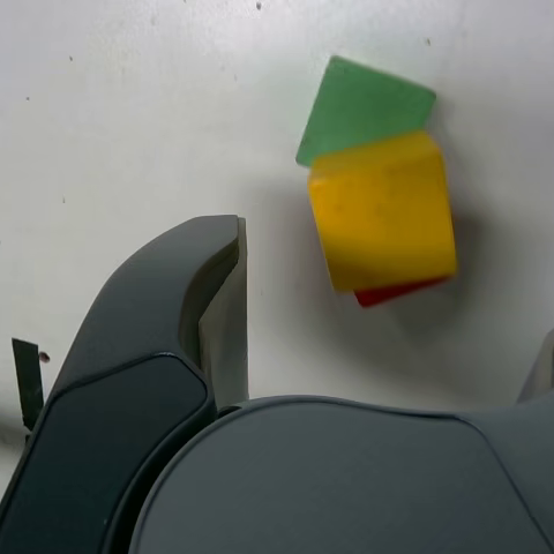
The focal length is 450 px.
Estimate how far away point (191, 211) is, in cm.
23.9
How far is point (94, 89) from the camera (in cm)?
22.2
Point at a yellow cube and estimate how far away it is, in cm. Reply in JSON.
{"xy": [383, 225], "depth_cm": 16.4}
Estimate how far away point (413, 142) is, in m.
0.175
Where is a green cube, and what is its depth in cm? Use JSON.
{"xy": [362, 104], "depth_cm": 19.4}
